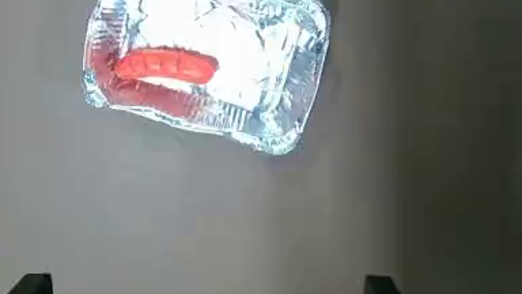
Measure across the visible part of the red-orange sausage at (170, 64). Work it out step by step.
True size ≈ 10.1 cm
Opposite edges: (117, 61), (216, 68)
Size in pixels = √((216 − 117)² + (68 − 61)²) = 99 px
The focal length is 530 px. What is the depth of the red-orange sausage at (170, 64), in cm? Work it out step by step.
Depth = focal length × true size / size in pixels = 530 × 10.1 / 99 = 54.1 cm
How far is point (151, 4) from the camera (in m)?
0.525
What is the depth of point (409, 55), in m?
0.537
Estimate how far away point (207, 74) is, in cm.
53.2
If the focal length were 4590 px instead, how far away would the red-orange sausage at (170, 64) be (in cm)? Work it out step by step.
Depth = focal length × true size / size in pixels = 4590 × 10.1 / 99 = 468.3 cm
